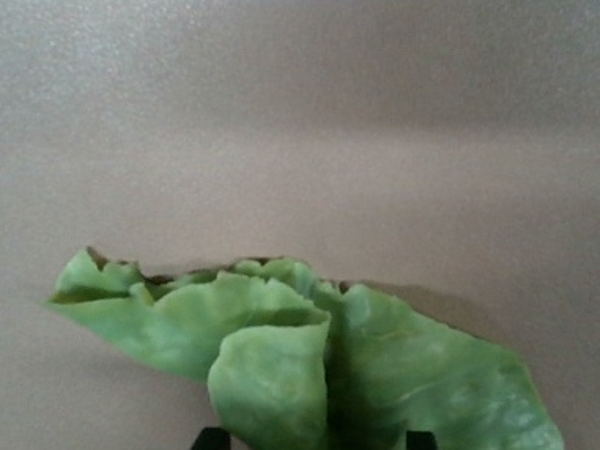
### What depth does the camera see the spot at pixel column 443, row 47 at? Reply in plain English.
In this image, the depth of the spot at pixel column 443, row 47 is roughly 0.131 metres.

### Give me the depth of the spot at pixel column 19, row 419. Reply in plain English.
From the viewpoint of this photo, the spot at pixel column 19, row 419 is 0.168 metres away.

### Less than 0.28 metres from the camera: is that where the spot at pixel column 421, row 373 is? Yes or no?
Yes

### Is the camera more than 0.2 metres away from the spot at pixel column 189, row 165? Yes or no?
No

